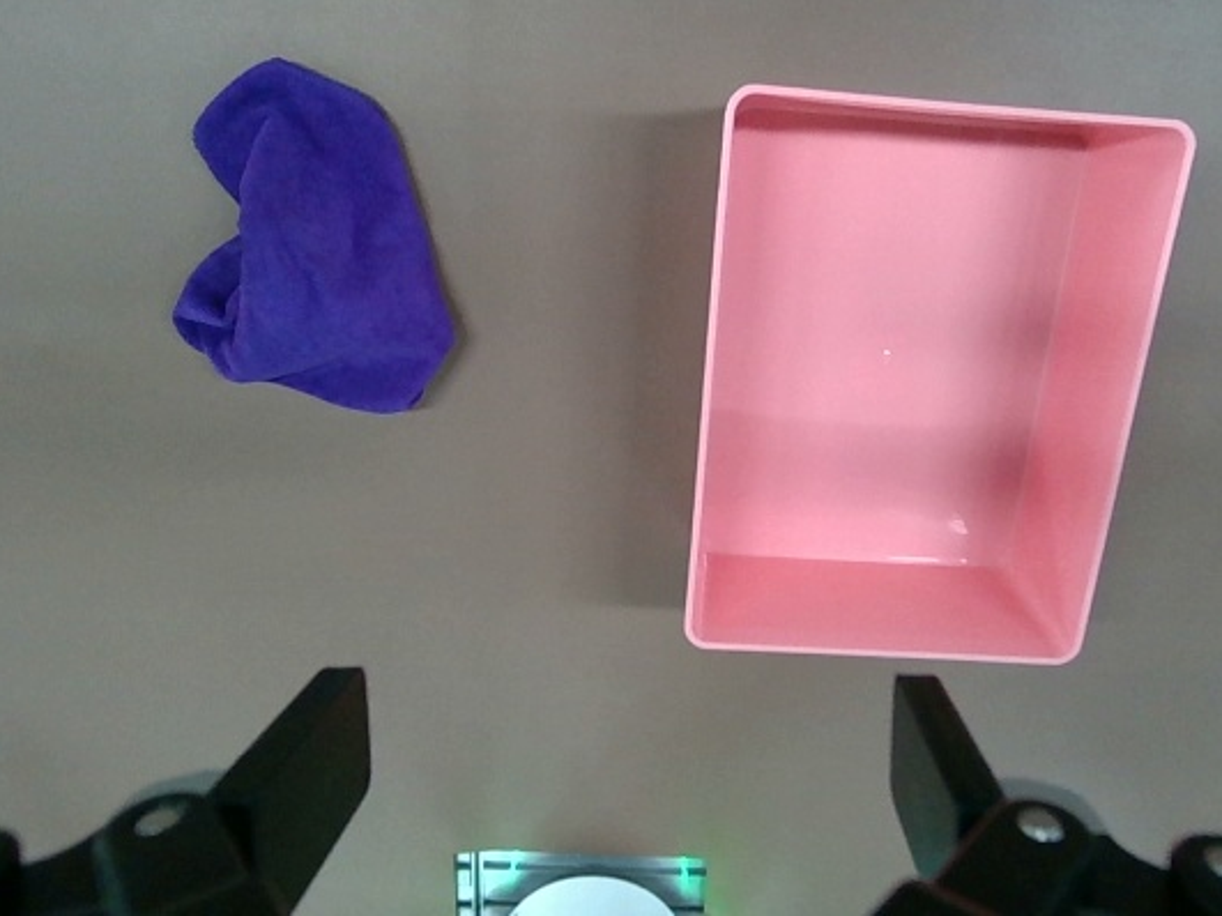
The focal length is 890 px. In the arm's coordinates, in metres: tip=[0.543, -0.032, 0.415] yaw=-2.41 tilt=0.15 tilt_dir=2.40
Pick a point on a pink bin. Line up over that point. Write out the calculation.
Pink bin: at (940, 270)
Spot straight below the gripper: (665, 290)
Offset right in the picture ≈ 0.174 m
Offset up in the picture ≈ 0.011 m
Picture right, in the arm's axes = (cos(yaw), sin(yaw)) = (cos(-2.41), sin(-2.41)) = (-0.744, -0.668)
Picture up, in the arm's axes = (-sin(yaw), cos(yaw)) = (0.668, -0.744)
Move = offset right × picture right + offset up × picture up = 0.174 × (-0.744, -0.668) + 0.011 × (0.668, -0.744) = (-0.122, -0.124) m
New position = tip + move = (0.543, -0.032) + (-0.122, -0.124) = (0.421, -0.156) m
Distance to move = √((-0.122)² + (-0.124)²) = 0.174 m
Lined up before the move (within 0.02 m)? 0.174 ≥ 0.02, so no
